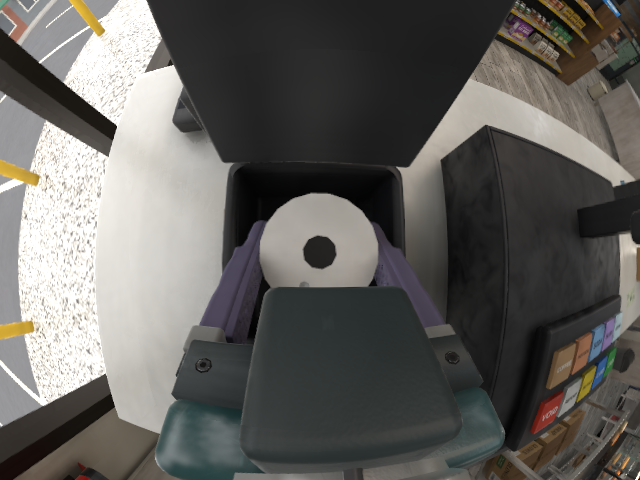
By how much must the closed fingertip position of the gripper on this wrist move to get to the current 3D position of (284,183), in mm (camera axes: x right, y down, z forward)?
(-33, -50, 65)

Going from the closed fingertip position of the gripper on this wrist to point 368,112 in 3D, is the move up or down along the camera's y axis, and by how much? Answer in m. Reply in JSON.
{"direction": "up", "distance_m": 0.067}

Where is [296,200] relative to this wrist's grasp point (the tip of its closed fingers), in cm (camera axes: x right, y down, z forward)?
(-1.0, -1.6, -4.0)

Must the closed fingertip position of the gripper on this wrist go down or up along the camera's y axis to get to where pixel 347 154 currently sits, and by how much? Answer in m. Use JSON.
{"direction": "up", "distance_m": 0.056}

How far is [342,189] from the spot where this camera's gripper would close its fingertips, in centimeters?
10.0

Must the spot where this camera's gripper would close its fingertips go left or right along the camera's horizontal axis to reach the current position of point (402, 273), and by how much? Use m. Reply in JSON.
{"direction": "right", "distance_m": 0.041}

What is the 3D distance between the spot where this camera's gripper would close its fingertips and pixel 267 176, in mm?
82

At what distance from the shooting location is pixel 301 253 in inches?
4.99

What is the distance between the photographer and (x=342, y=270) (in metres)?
0.127

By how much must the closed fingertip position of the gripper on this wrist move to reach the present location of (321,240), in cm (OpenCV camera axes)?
(0.3, 0.6, -4.1)

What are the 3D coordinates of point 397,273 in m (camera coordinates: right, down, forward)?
(0.037, 0.016, 0.110)

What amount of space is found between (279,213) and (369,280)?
60 mm

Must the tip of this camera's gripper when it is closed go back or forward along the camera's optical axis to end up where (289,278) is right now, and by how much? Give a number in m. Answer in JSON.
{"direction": "back", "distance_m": 0.043}

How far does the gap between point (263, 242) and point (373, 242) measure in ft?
0.193

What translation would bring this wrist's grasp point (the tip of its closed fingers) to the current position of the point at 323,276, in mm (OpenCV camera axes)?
(4, 24, -42)

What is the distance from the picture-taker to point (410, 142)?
0.147m

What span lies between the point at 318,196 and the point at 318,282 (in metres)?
0.046

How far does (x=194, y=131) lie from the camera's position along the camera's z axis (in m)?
0.285

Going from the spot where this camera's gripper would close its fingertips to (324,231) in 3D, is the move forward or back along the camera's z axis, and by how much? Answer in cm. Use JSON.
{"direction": "back", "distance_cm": 4.0}

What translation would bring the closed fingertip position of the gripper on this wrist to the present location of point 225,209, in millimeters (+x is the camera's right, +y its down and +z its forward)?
(-74, -19, 17)
